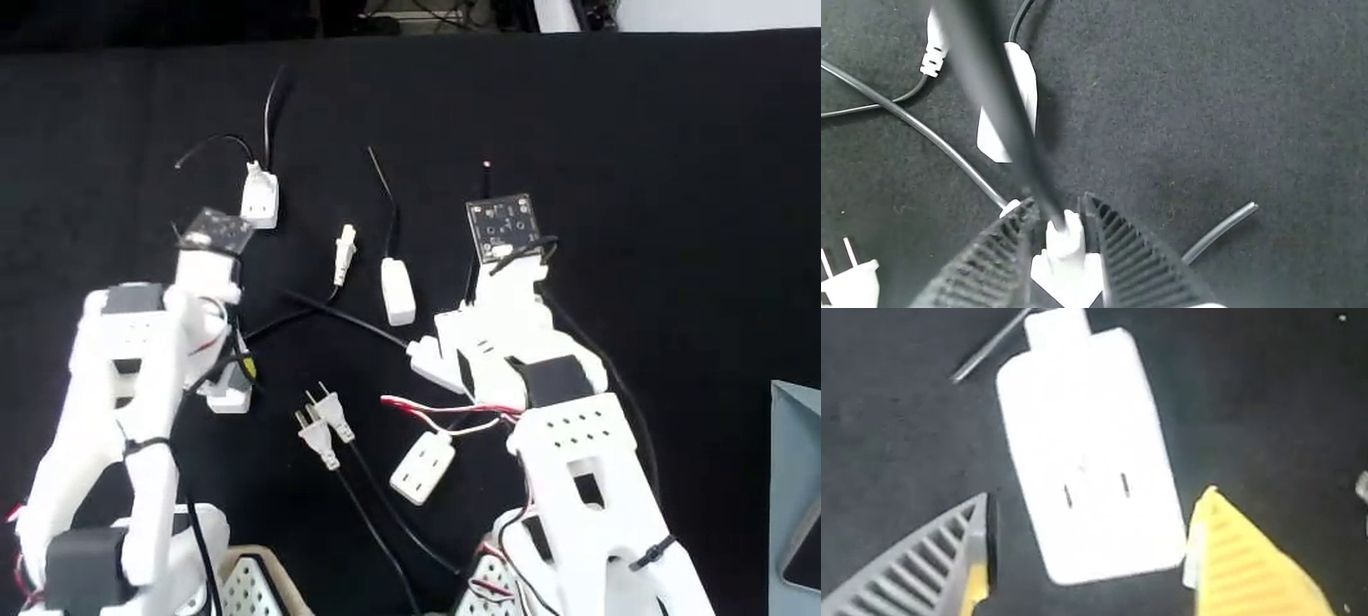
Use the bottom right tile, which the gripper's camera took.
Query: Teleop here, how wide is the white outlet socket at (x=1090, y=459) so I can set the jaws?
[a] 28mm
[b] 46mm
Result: a
